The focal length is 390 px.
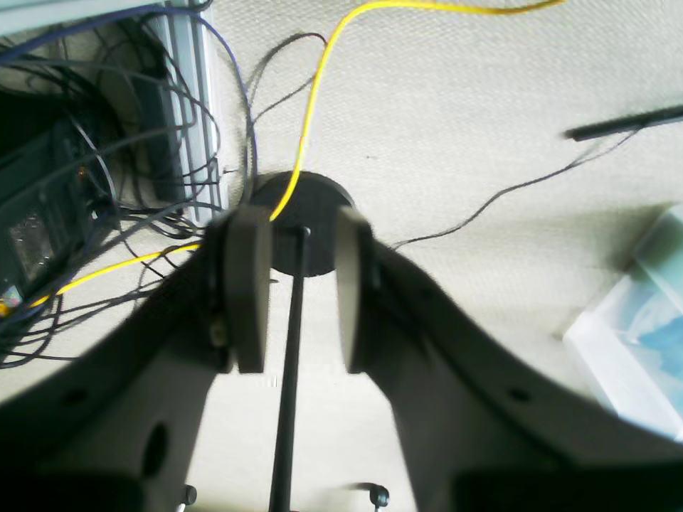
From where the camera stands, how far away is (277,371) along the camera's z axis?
992 mm

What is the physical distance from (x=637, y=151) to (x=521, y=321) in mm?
397

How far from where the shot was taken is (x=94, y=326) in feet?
2.811

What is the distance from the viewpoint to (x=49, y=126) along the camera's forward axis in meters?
0.486

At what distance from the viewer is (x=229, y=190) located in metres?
0.673

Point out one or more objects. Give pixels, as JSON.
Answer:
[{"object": "clear plastic bin", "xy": [677, 319]}]

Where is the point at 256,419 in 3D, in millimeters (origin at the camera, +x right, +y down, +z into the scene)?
(-252, 483, 1125)

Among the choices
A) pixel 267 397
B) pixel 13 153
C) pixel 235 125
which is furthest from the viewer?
pixel 267 397

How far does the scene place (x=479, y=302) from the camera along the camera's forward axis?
862 millimetres

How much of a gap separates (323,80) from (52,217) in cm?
43.4

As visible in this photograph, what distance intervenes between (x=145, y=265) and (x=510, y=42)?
28.15 inches

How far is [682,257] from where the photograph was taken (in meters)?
0.695

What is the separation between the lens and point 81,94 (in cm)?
55.8

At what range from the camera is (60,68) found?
0.533 metres

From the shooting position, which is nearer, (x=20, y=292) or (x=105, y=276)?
(x=20, y=292)

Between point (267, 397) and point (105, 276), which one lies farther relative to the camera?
point (267, 397)

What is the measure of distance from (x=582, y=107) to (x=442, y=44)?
23.7cm

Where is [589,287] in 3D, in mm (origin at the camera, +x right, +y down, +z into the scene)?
(498, 64, 844)
